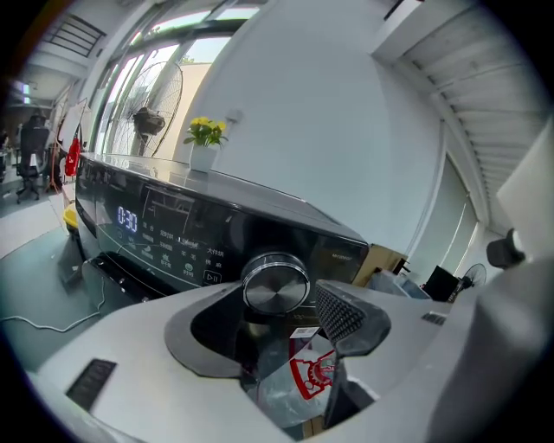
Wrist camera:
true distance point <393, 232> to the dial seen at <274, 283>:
1386 mm.
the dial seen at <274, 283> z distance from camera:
104 mm.
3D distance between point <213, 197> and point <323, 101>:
1067 mm.
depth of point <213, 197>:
103 mm.
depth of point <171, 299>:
64 mm.
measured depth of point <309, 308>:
143 mm.
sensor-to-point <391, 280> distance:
847 mm.
